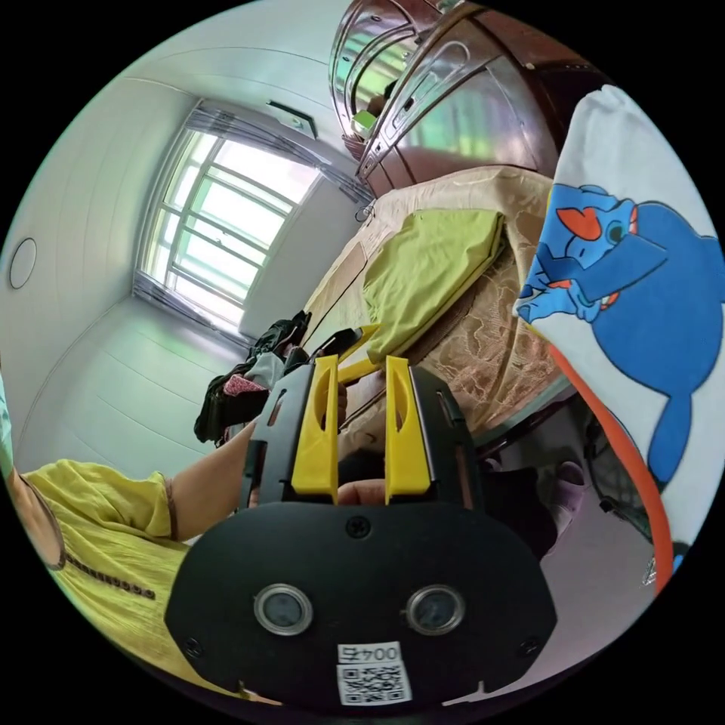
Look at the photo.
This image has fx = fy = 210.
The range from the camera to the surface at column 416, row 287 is 0.4 m.
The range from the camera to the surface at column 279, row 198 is 1.9 m.
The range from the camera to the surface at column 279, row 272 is 2.5 m.
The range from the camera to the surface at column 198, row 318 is 2.6 m.
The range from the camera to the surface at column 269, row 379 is 1.1 m.
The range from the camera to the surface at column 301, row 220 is 2.1 m.
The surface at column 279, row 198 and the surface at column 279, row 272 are 0.9 m apart.
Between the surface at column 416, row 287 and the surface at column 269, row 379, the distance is 1.0 m.
